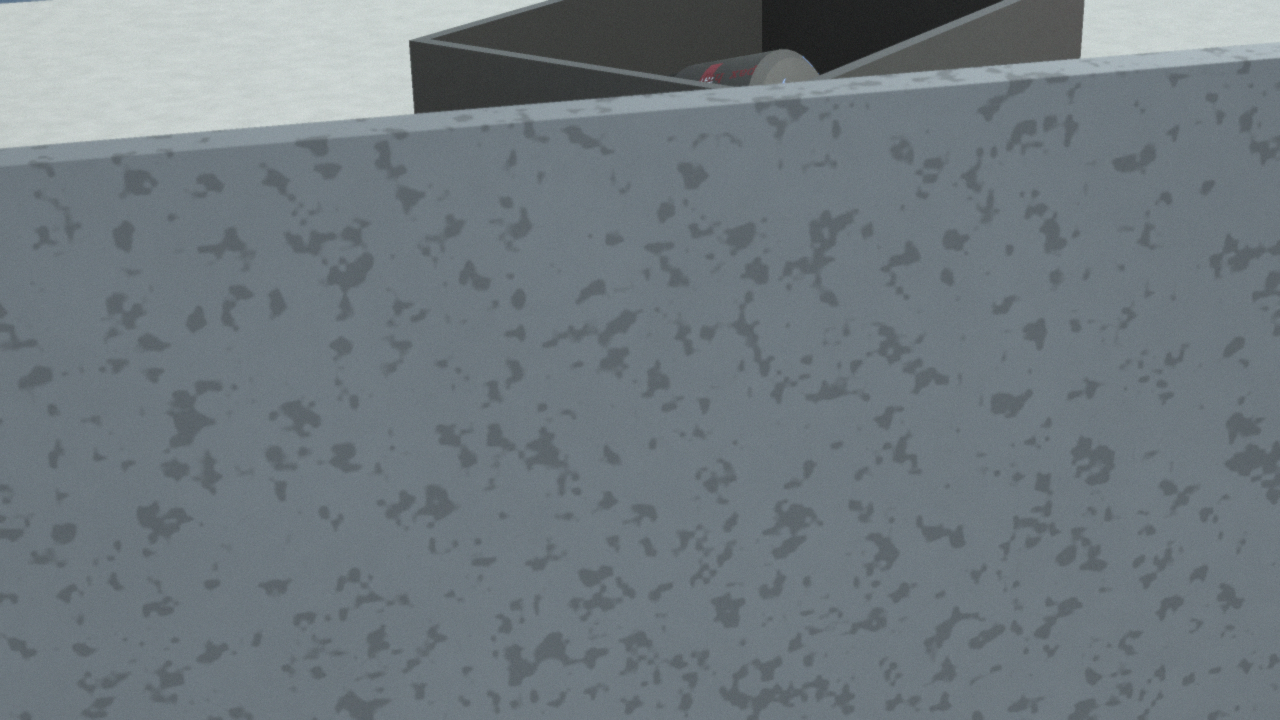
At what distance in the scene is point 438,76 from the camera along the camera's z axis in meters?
1.074

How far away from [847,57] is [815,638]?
0.759 metres

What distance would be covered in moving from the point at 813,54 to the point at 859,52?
3.9 centimetres

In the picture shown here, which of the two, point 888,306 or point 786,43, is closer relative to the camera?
point 888,306

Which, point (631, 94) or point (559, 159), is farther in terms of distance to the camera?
point (631, 94)

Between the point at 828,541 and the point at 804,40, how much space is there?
0.777 m

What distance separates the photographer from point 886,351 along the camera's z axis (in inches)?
24.25

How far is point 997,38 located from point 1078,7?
0.397 feet

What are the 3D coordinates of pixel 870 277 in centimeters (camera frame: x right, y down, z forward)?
(7.6, -2.7, 60.4)

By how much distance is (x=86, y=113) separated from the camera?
4.139 metres

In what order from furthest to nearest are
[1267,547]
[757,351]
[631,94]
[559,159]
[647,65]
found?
[647,65], [631,94], [1267,547], [757,351], [559,159]

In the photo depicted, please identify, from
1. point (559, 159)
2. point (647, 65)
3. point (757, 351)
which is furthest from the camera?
point (647, 65)

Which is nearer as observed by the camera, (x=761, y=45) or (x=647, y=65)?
(x=647, y=65)

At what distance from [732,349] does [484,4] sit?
4.661 metres

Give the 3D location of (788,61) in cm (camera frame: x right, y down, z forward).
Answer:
(9.5, -19.0, 116.1)

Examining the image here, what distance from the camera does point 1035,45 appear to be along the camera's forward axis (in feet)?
3.849

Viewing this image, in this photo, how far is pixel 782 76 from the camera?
115.6 cm

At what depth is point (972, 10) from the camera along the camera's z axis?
1.263 m

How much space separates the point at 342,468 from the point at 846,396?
170 millimetres

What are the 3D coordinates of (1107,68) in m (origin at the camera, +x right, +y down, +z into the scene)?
(0.154, -0.096, 0.600)

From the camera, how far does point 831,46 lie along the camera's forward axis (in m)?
1.341

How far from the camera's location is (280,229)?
1.811 ft

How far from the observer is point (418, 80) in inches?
42.70
